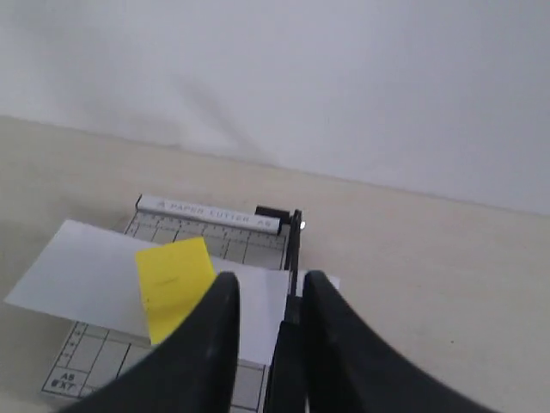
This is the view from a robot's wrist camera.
What's the distance from my viewpoint to the white paper seen at (86,275) (inches)? Round it.
Answer: 16 in
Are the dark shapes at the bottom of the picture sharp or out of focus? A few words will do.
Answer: Out of focus
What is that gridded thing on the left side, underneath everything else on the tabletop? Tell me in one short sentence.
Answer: It is a paper cutter with a gridded base.
In three-dimensional space, how far apart are the point seen at (174,284) and the point seen at (295,249) (inches)? Round it.
Answer: 6 in
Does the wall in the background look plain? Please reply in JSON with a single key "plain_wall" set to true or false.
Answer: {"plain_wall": true}
